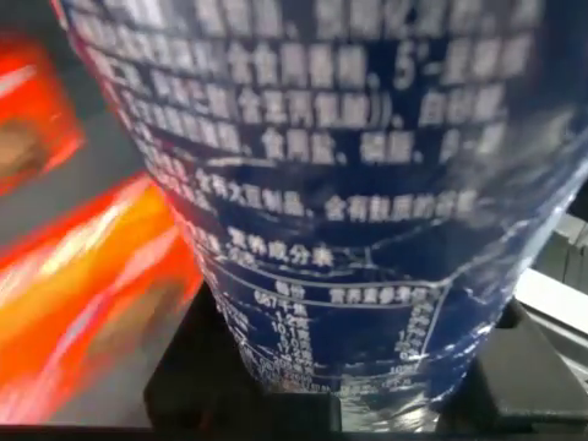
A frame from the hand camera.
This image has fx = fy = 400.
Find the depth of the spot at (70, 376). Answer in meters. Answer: Roughly 0.253 m
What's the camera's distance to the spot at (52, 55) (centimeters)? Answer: Roughly 35.8 cm
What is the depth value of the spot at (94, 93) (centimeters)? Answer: Roughly 40.8 cm
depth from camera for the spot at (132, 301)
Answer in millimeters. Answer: Roughly 254 mm
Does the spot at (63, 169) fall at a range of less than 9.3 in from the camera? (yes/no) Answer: No
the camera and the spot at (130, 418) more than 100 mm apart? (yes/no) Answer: Yes
